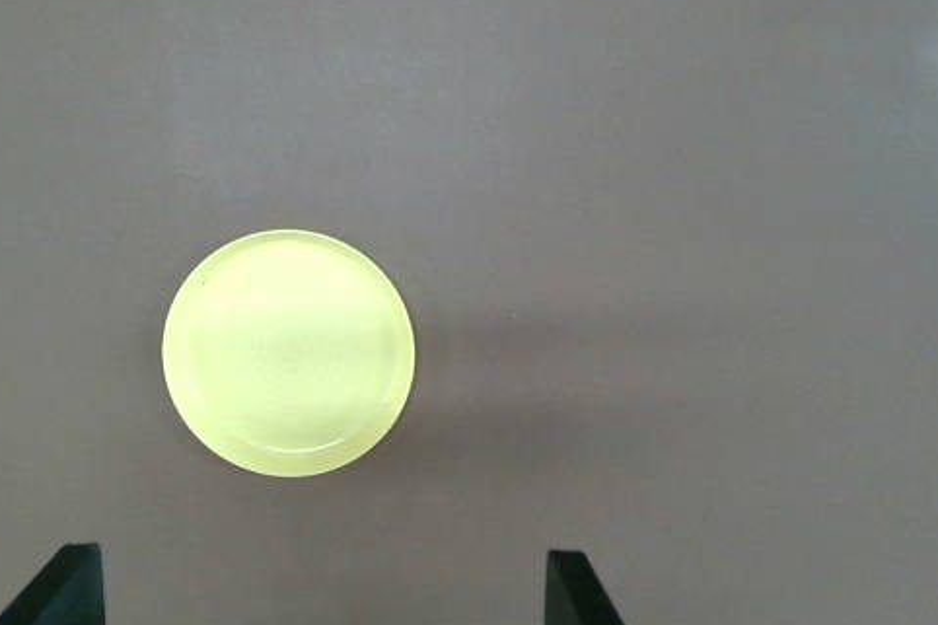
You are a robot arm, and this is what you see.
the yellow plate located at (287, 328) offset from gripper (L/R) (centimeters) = 6 to the left
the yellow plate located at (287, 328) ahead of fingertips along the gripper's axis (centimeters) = 40
